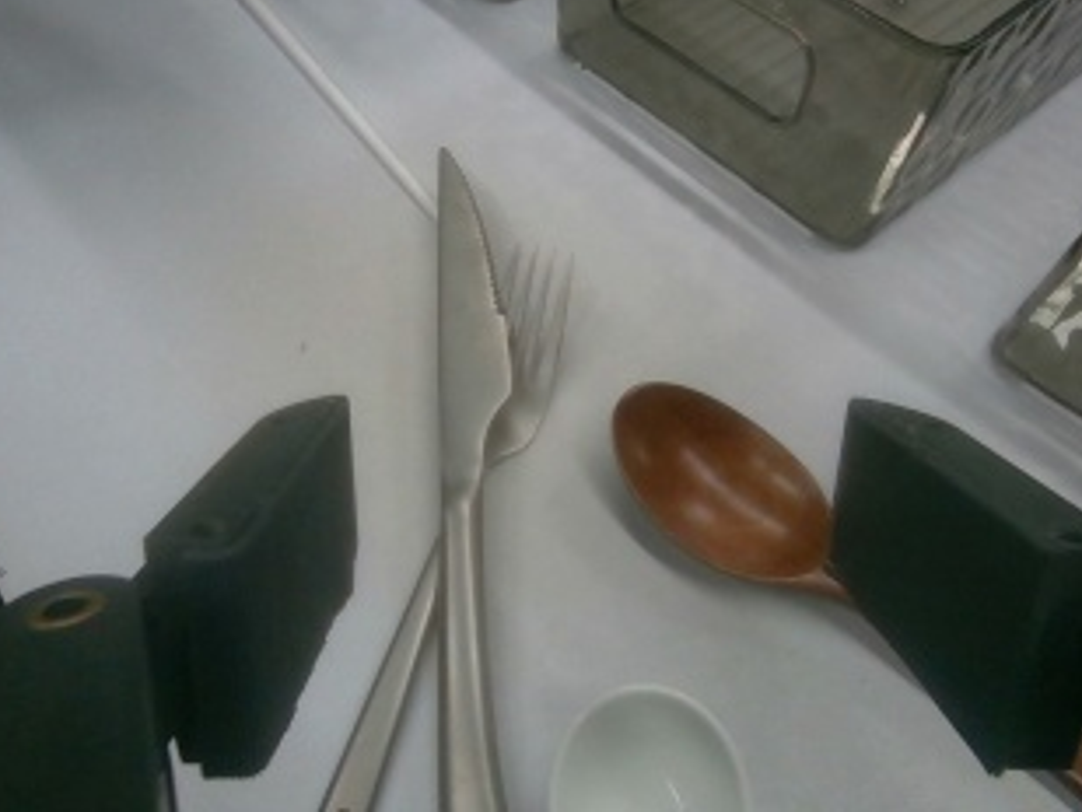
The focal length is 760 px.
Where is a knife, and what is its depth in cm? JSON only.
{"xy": [463, 407], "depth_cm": 21.0}
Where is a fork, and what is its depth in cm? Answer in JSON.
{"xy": [530, 344], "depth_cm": 23.6}
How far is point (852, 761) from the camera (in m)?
0.18
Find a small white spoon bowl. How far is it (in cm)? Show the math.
Location: (649, 761)
Endpoints: (562, 749), (733, 749)
Size in pixels = 733 - 562 = 171 px
True size ~ 3.6 cm
Depth = focal length * true size / size in pixels = 760 * 3.6 / 171 = 16.0 cm
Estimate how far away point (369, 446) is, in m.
0.22
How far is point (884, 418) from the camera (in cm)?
9.1
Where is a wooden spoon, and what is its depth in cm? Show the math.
Location: (719, 481)
Endpoints: (683, 551), (777, 442)
Size in pixels = sqrt((777 - 683)**2 + (551 - 442)**2) = 144 px
True size ~ 3.9 cm
Depth = focal length * true size / size in pixels = 760 * 3.9 / 144 = 20.6 cm
